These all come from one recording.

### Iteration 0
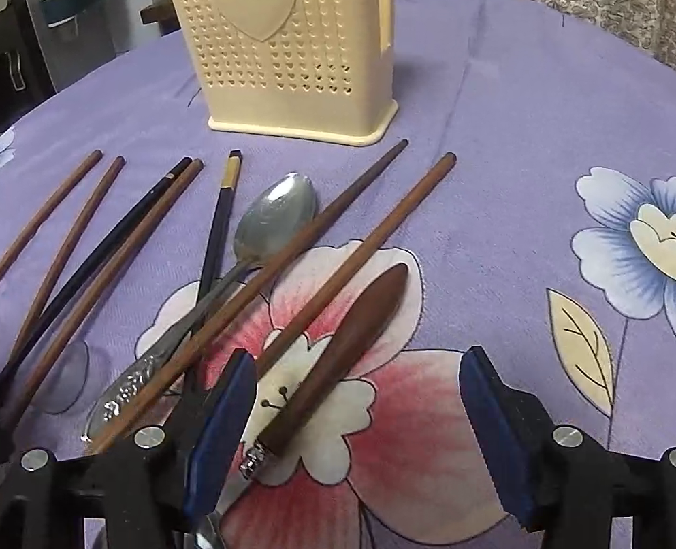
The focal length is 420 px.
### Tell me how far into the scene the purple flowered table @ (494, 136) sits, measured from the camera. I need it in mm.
It's about 249 millimetres away.

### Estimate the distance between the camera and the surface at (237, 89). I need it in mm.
Maybe 254 millimetres.

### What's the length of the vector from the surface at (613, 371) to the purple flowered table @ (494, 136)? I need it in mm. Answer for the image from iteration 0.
~170 millimetres

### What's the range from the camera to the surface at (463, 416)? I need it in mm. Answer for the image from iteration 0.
I'd estimate 142 millimetres.


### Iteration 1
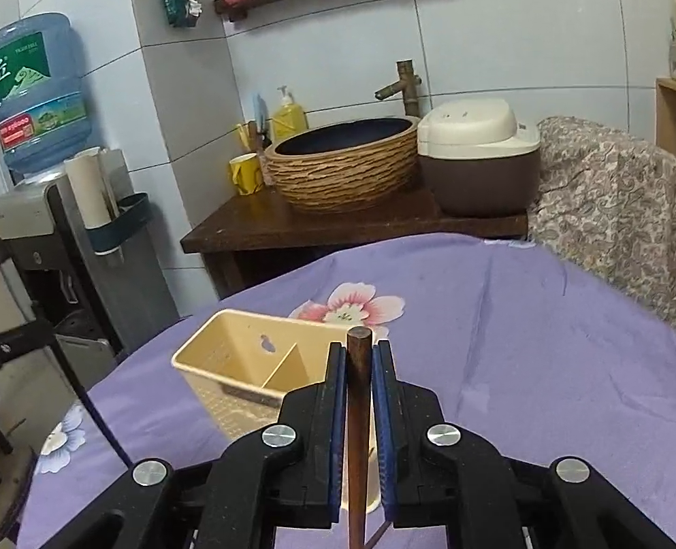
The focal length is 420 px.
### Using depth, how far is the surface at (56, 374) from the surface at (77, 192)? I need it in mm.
It comes to 641 millimetres.

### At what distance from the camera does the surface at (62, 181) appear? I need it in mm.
That's 783 millimetres.

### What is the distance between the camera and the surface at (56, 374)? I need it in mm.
Close to 1071 millimetres.

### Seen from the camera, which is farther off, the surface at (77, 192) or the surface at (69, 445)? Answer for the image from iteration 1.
That's the surface at (77, 192).

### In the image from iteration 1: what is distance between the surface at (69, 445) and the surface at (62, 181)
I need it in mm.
My estimate is 624 millimetres.


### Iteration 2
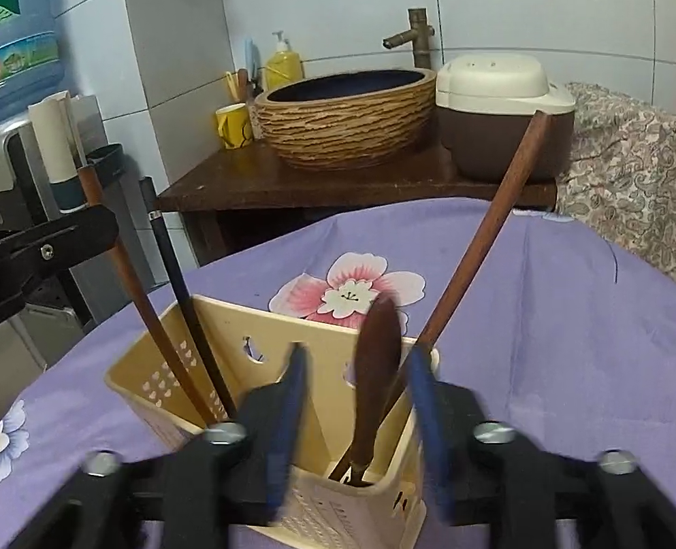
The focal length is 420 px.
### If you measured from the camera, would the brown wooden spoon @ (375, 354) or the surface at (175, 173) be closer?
It looks like the brown wooden spoon @ (375, 354) is nearer.


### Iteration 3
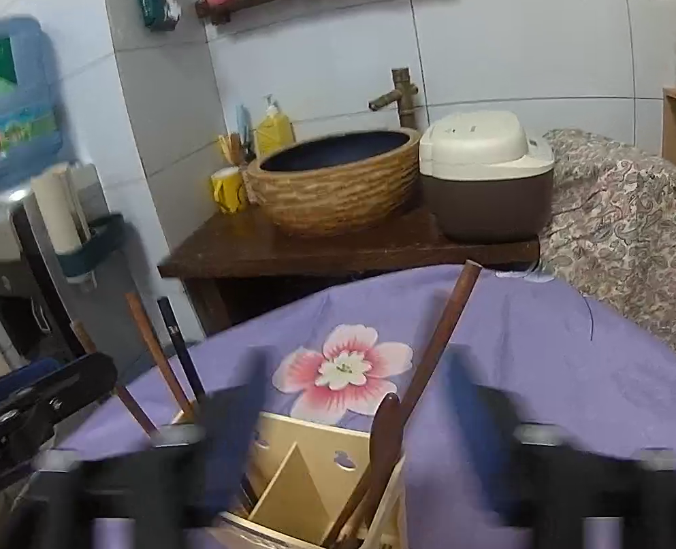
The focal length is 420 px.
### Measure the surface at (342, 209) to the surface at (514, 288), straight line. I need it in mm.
approx 358 millimetres


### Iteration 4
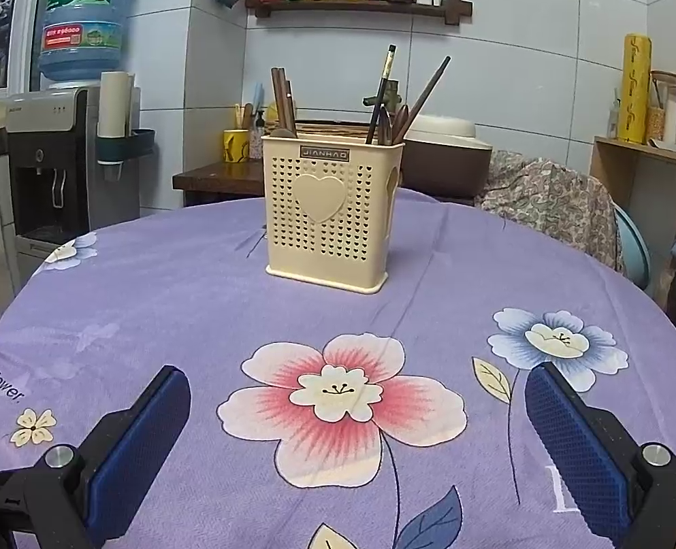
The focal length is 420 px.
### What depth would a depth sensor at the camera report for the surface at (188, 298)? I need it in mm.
Approximately 407 millimetres.

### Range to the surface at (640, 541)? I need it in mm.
About 42 millimetres.

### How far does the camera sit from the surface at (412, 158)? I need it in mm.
Around 933 millimetres.

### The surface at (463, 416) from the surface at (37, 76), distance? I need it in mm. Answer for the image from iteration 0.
Roughly 1005 millimetres in a straight line.

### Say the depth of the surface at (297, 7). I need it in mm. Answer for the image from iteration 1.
1037 millimetres.

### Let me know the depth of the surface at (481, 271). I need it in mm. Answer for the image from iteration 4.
The camera is 513 millimetres from the surface at (481, 271).

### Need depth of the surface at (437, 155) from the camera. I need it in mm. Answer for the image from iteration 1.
Estimated at 705 millimetres.

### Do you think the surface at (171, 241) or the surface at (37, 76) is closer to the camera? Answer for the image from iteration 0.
The surface at (171, 241) is nearer the lens.

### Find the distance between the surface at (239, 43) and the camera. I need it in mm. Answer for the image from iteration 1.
Depth: 1136 millimetres.

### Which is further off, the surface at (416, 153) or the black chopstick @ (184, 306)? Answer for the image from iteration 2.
My answer is the surface at (416, 153).

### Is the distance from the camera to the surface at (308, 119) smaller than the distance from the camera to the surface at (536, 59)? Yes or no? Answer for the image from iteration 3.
No.

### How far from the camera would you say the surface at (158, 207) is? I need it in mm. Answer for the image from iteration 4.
1175 millimetres.

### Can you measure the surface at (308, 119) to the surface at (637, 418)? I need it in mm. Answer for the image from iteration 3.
roughly 1057 millimetres

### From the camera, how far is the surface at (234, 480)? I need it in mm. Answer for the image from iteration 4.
Approximately 211 millimetres.

